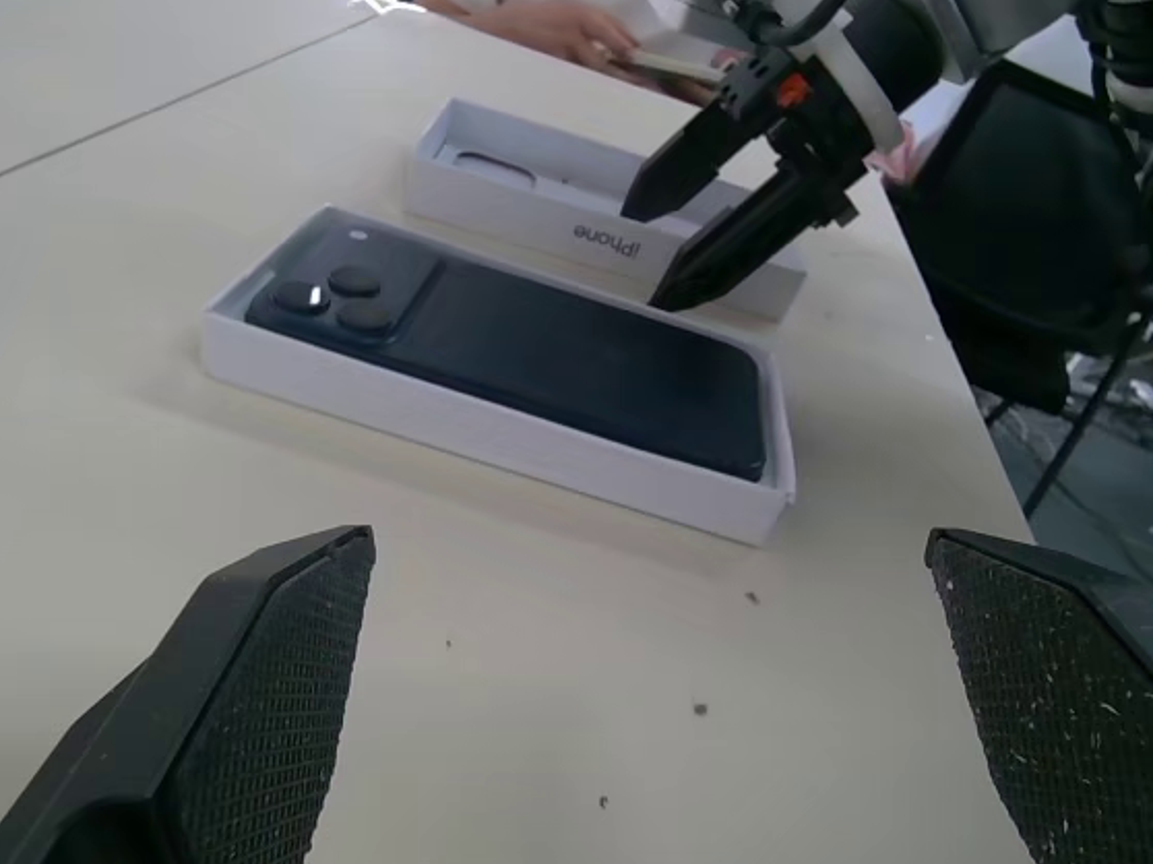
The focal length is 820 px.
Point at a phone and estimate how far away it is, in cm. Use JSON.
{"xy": [368, 294], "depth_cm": 24.1}
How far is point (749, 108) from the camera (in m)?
0.298
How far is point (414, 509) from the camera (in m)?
0.215
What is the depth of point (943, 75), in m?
0.301
